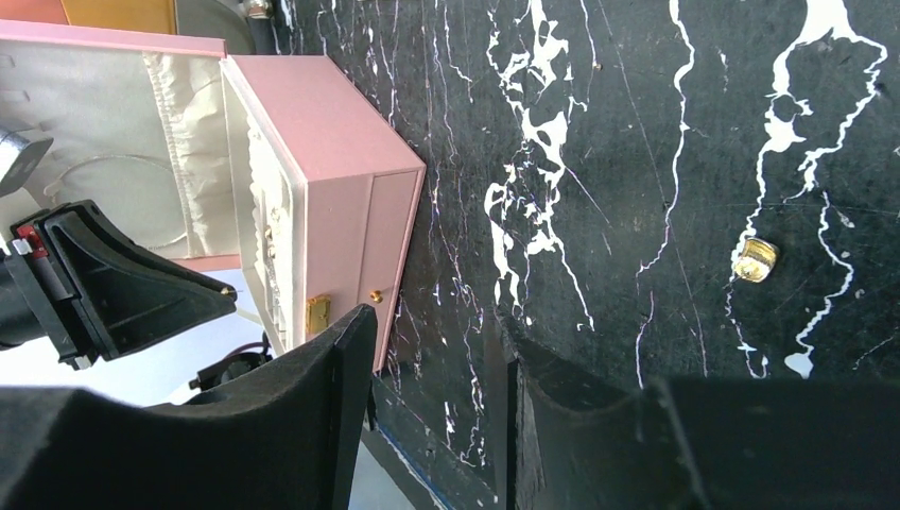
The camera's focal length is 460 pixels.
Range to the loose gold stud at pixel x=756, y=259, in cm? Roughly 14.1 cm
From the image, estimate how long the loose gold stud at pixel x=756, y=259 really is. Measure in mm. Roughly 13 mm
